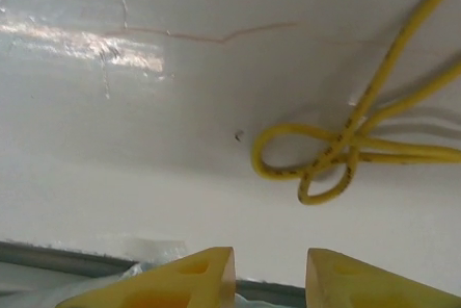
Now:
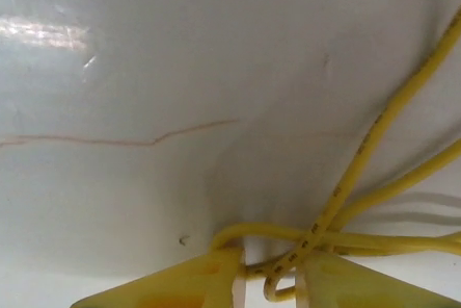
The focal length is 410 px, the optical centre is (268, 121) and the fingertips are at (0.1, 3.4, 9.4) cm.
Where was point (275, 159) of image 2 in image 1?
[318, 63]
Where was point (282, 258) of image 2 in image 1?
[310, 163]
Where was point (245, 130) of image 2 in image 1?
[297, 34]
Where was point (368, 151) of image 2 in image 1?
[392, 57]
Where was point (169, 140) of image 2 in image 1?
[236, 39]
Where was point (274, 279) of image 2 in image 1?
[306, 183]
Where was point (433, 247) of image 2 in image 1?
[451, 159]
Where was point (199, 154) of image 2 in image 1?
[259, 54]
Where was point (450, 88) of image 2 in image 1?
out of view
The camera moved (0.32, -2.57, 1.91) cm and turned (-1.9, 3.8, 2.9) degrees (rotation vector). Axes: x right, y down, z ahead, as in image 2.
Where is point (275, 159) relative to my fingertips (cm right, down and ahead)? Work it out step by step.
In image 1: (318, 63)
Lens distortion: small
Without the rotation = (318, 63) rotated by (1.9, -3.8, -2.9) degrees = (287, 48)
Disparity in y = 48 - 159 = -111 px
Pixels from centre = 48 - 121 = -73 px
Depth = (focal length * move down - pixels from centre * move ahead) / disparity = (410 * (-2.57) - (-73) * 1.91) / (-111) = (-1053.7 - (-139.43)) / (-111) = -914.27 / (-111) = 8.2 cm
Right of the camera = (x - centre x) * depth / focal length = (275 - 268) * 8.2 / 410 = 0.1 cm
Down from the camera = (y - centre y) * depth / focal length = (159 - 121) * 8.2 / 410 = 0.8 cm
Offset = (right, down, depth) - fingertips = (0.1, 0.8, 8.2) - (0.1, 3.4, 9.4) = (0.0, -2.6, -1.2) cm
Between the fingers? no
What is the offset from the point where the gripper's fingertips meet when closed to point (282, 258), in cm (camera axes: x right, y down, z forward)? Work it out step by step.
In image 1: (310, 163)
Lens distortion: small
Without the rotation = (310, 163) rotated by (1.9, -3.8, -2.9) degrees = (284, 148)
Disparity in y = 148 - 258 = -110 px
Pixels from centre = 148 - 121 = 27 px
Depth = (focal length * move down - pixels from centre * move ahead) / disparity = (410 * (-2.57) - 27 * 1.91) / (-110) = (-1053.7 - 51.57) / (-110) = -1105.27 / (-110) = 10.0 cm
Right of the camera = (x - centre x) * depth / focal length = (282 - 268) * 10.0 / 410 = 0.3 cm
Down from the camera = (y - centre y) * depth / focal length = (258 - 121) * 10.0 / 410 = 3.3 cm
Offset = (right, down, depth) - fingertips = (0.3, 3.3, 10.0) - (0.1, 3.4, 9.4) = (0.2, -0.1, 0.6) cm
Between the fingers? maybe
